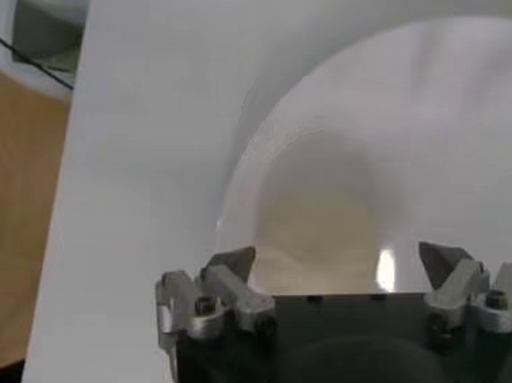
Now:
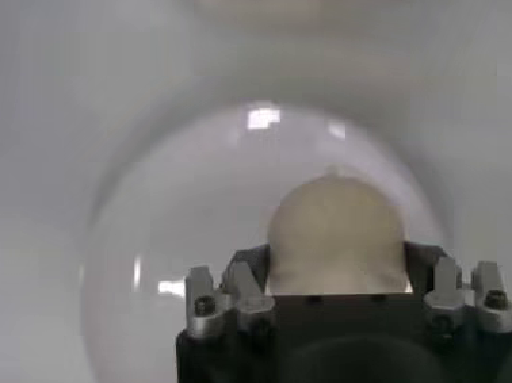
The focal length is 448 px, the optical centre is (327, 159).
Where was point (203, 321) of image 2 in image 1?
on the gripper
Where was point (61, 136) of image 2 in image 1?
[195, 43]
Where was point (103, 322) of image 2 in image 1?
hidden
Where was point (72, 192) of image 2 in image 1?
[206, 119]
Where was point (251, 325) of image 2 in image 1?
on the gripper
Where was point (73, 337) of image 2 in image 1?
hidden
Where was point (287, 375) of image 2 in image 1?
on the gripper
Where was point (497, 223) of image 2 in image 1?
out of view
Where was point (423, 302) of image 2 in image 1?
on the gripper
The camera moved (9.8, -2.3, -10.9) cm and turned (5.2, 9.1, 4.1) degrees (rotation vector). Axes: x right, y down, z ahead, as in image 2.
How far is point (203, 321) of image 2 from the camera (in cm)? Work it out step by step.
In image 1: it moves with the camera, so can't triangulate
Estimated depth ≈ 13.8 cm
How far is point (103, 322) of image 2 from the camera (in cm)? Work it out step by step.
In image 1: hidden, so can't triangulate
Estimated depth ≈ 37.1 cm
